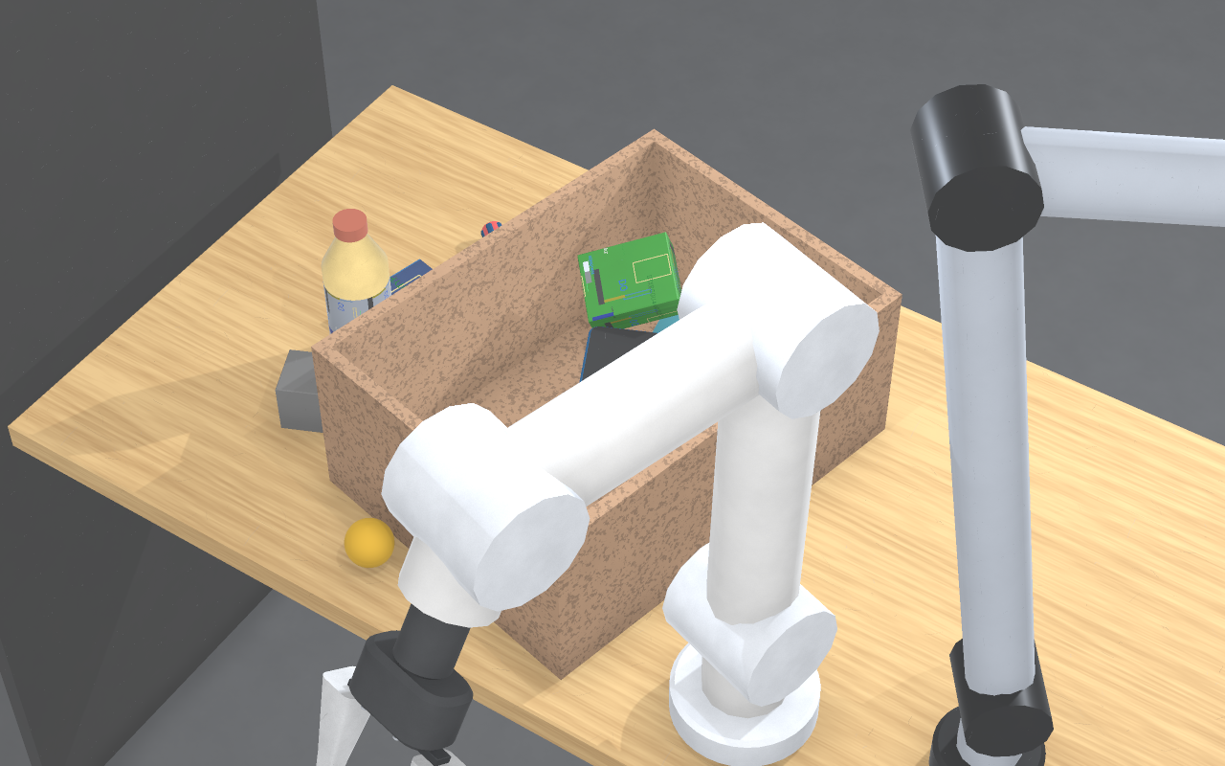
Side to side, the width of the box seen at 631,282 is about 0.09 m.
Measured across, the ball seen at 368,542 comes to 0.04 m.
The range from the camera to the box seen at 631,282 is 2.00 m.
